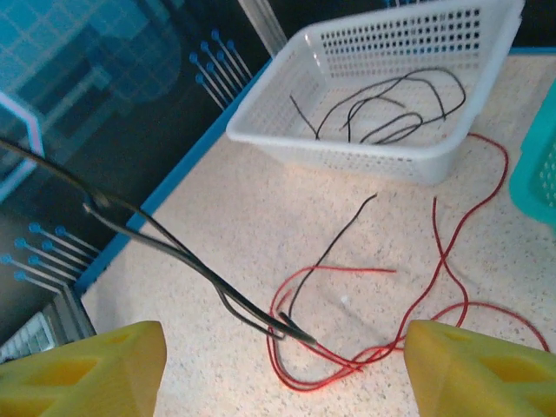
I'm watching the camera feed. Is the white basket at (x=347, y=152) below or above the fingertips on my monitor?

Above.

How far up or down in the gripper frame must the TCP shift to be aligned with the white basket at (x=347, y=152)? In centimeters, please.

Down by 3.6 cm.

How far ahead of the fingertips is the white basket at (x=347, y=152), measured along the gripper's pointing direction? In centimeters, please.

30.1 cm.

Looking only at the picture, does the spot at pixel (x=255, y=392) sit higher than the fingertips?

No.

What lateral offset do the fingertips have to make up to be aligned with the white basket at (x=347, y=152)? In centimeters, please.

Right by 7.3 cm.

